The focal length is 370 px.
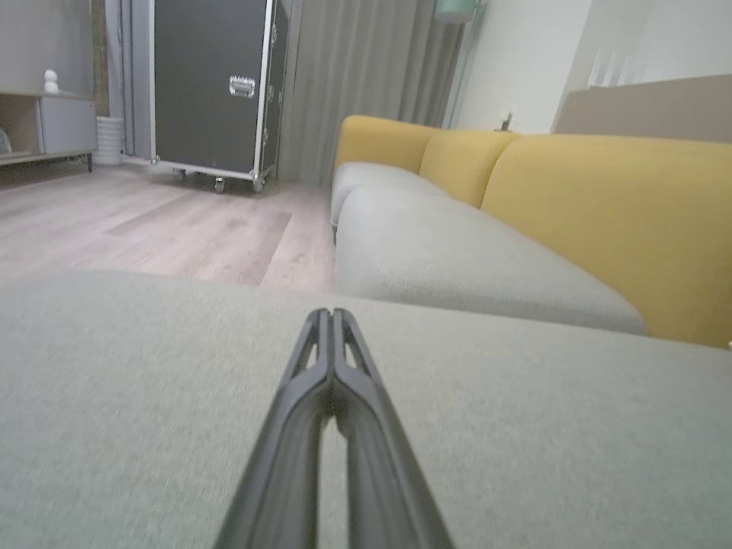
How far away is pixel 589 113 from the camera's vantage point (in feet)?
5.32

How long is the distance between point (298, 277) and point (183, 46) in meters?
1.78

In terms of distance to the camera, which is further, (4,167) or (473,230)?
(4,167)

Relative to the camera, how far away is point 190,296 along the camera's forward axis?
0.38 metres

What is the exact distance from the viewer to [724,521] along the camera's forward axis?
232mm

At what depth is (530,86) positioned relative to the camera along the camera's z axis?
208.5 centimetres

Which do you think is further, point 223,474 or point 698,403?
point 698,403

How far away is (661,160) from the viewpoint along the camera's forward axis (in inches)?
34.51

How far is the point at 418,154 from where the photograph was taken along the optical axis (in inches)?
108.95

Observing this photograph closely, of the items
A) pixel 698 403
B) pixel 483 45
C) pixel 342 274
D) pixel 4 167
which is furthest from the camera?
pixel 483 45

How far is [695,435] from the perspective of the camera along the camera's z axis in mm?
309

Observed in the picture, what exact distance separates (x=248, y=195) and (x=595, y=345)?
2.54 meters

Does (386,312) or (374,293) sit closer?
(386,312)

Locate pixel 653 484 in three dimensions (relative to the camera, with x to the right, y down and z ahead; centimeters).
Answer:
(19.0, 13.9, 24.9)

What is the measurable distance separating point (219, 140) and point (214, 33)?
2.000ft

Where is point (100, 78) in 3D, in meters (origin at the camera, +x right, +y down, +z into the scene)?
(-1.926, -1.432, 2.526)

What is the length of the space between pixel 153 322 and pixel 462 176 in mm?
1807

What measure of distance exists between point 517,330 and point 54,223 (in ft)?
5.96

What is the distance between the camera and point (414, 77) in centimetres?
342.5

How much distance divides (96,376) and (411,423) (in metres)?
0.22

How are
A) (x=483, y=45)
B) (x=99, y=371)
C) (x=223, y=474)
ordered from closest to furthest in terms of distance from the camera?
(x=223, y=474) < (x=99, y=371) < (x=483, y=45)

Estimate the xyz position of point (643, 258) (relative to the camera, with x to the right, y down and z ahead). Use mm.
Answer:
(590, -33, 842)

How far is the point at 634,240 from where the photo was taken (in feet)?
2.87
